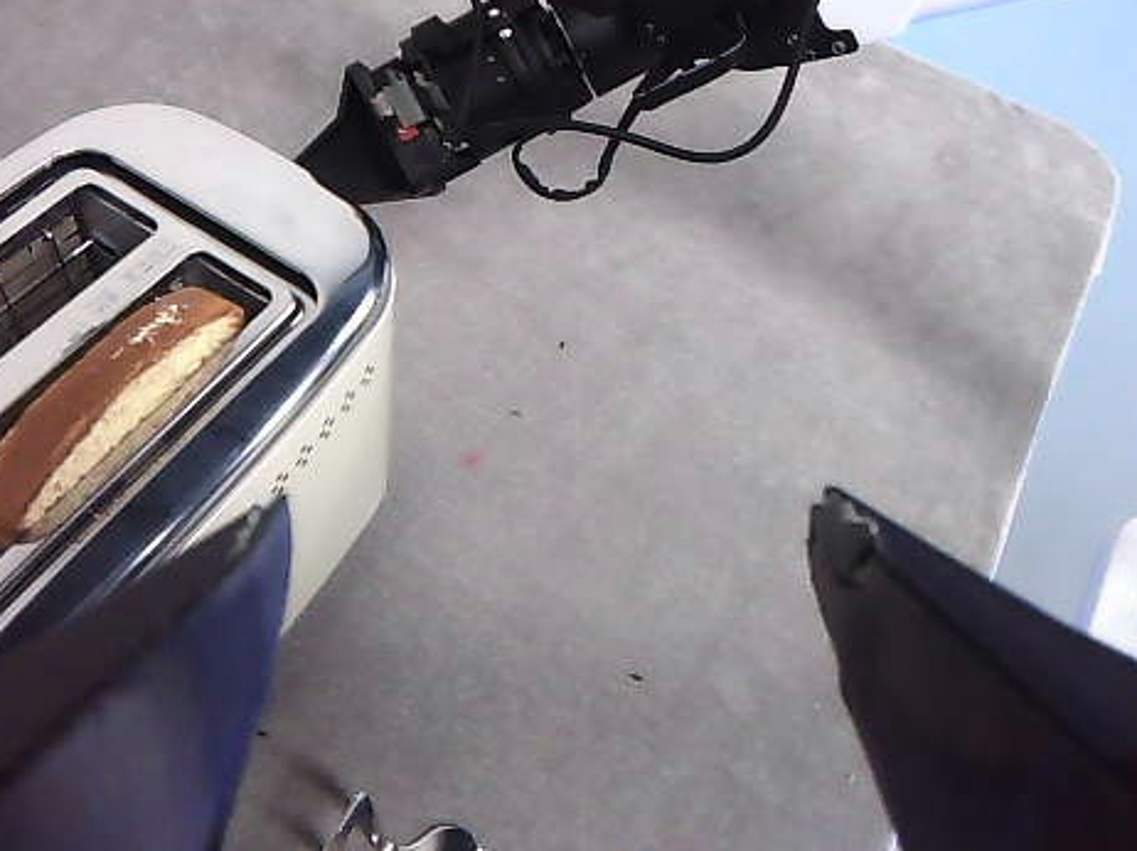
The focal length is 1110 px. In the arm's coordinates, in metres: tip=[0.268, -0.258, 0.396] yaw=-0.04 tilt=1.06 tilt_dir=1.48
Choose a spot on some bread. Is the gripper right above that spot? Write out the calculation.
Bread: at (161, 352)
Going straight down, the gripper lands: below the image
Gap right in the image ≈ -0.108 m
Gap up in the image ≈ 0.149 m
Image right, in the arm's axes = (cos(yaw), sin(yaw)) = (cos(-0.04), sin(-0.04)) = (0.999, -0.040)
Image up, in the arm's axes = (-sin(yaw), cos(yaw)) = (0.040, 0.999)
Move = gap right × image right + gap up × image up = -0.108 × (0.999, -0.040) + 0.149 × (0.040, 0.999) = (-0.102, 0.153) m
Goal = tip + move = (0.268, -0.258) + (-0.102, 0.153) = (0.166, -0.105) m
Distance to move = √((-0.102)² + 0.153²) = 0.184 m
Lined up (within 0.02 m)? 0.184 ≥ 0.02, so no
